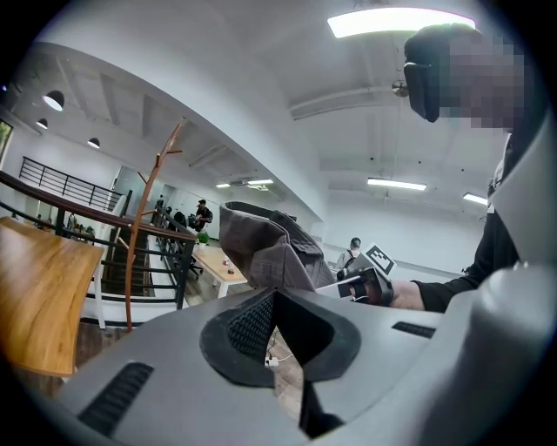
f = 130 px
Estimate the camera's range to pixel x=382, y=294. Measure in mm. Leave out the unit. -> 157
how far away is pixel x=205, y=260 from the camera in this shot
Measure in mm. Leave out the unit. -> 1359
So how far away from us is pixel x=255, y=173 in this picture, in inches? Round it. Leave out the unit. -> 157
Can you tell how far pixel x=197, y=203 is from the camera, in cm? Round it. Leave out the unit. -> 466
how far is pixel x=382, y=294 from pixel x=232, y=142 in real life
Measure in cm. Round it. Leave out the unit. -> 173
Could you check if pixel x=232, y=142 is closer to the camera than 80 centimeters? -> No
